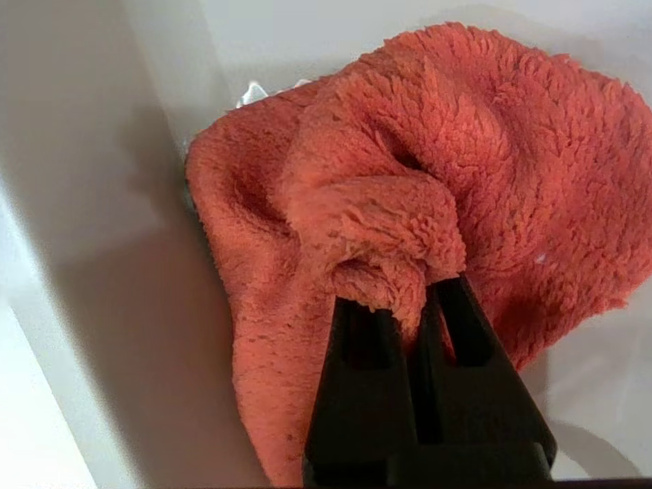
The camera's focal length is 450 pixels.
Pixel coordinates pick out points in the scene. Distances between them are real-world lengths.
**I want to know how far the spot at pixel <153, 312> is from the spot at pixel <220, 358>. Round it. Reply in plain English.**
3 centimetres

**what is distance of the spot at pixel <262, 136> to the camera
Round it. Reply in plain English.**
12 centimetres.

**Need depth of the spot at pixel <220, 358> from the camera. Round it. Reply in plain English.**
About 15 centimetres from the camera.

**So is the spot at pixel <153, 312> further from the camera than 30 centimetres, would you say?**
No

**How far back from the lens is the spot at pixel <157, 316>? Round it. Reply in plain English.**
Around 13 centimetres.

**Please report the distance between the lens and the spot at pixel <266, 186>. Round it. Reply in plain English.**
It's 12 centimetres away.

